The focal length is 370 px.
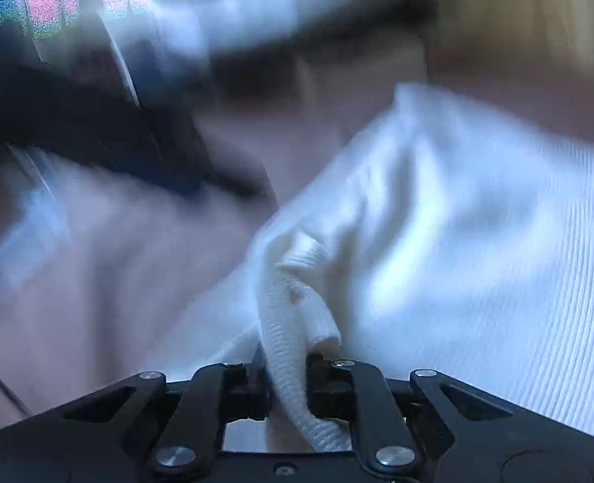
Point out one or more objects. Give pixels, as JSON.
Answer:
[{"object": "white garment", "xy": [490, 243]}]

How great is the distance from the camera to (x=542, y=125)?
14.35 inches

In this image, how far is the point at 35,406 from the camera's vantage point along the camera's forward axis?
0.627ft

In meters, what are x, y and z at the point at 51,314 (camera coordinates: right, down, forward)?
(-0.192, 0.054, 0.245)

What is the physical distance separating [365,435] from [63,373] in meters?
0.232

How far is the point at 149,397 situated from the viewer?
75mm

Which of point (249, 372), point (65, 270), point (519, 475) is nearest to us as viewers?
point (519, 475)

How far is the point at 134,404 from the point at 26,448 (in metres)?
0.028

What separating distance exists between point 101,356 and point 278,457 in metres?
0.205

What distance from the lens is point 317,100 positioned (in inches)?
15.15

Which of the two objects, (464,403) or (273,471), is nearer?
(273,471)

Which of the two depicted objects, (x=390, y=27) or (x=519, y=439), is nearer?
(x=519, y=439)

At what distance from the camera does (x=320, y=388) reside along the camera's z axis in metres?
0.092

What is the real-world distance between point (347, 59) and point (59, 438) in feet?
1.422

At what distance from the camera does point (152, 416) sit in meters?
0.073

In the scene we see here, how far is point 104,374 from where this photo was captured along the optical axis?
0.671 feet

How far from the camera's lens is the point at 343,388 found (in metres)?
0.091

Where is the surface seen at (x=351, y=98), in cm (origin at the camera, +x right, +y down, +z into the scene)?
(6.1, -16.0, 39.7)
